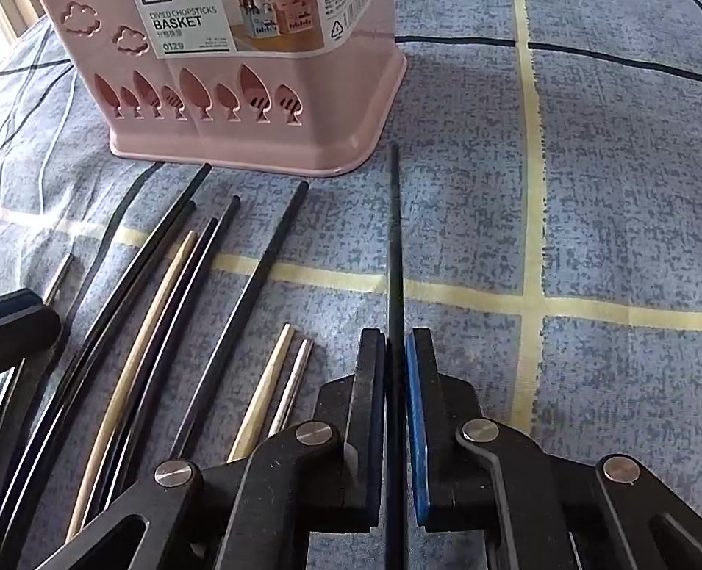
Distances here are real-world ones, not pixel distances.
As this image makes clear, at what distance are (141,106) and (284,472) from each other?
17.3cm

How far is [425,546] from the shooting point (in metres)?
0.10

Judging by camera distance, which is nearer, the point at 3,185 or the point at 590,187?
the point at 590,187

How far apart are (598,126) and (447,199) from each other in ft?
0.27

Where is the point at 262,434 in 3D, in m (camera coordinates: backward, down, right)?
(-0.128, 0.045, -0.026)

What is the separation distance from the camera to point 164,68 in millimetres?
153

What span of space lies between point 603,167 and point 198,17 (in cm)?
16.1

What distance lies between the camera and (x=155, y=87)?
164 millimetres

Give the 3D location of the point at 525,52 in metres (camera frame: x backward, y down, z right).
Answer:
(-0.199, -0.119, 0.089)

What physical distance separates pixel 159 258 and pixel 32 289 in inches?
2.81

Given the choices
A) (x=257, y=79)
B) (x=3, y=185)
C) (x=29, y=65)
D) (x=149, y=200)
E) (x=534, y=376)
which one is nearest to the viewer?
(x=534, y=376)

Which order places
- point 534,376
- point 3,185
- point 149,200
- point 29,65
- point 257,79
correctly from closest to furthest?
1. point 534,376
2. point 257,79
3. point 149,200
4. point 3,185
5. point 29,65

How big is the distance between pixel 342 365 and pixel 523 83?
0.15 m

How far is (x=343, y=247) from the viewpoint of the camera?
0.15 meters

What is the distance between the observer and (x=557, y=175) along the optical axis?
0.15 meters

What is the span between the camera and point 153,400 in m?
0.14

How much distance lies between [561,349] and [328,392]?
0.07 metres

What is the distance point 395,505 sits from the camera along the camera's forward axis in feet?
0.34

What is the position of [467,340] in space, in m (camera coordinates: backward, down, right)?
(-0.131, 0.017, 0.034)

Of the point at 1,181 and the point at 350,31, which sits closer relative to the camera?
the point at 350,31

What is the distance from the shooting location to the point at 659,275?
12.8 cm

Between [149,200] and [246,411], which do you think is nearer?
[246,411]

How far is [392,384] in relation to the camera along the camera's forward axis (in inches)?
4.39
